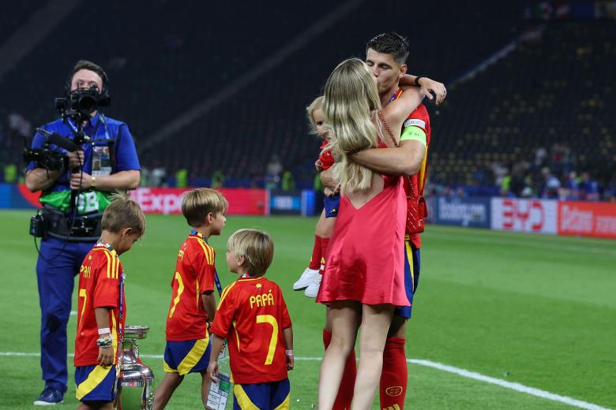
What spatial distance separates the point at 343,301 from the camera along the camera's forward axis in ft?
31.8

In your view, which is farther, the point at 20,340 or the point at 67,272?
the point at 20,340

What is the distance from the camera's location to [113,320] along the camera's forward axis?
1027 centimetres

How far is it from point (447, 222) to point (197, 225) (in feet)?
176

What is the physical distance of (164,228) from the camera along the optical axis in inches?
2104

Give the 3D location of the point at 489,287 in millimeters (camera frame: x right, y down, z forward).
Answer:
(2639, 1202, 28891)

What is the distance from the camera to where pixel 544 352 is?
718 inches

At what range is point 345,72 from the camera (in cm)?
936

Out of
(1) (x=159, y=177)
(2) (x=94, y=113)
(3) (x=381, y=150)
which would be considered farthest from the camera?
(1) (x=159, y=177)

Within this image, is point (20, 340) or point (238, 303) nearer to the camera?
point (238, 303)

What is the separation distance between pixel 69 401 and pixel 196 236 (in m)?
2.20

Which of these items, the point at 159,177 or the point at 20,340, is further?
the point at 159,177

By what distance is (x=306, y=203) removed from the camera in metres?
73.8

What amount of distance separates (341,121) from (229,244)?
49.1 inches

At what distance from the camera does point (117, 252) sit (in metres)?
10.6

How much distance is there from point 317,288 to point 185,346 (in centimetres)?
83

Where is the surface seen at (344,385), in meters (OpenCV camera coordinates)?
(0.19, 0.96, 10.51)

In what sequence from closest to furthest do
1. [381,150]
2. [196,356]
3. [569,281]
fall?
[381,150]
[196,356]
[569,281]

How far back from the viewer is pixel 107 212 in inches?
416

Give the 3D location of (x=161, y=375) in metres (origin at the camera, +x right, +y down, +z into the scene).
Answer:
(-1.11, 1.29, 15.01)

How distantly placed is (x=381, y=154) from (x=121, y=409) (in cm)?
231

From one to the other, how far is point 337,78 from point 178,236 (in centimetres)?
3832

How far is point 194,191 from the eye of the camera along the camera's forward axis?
38.0 ft
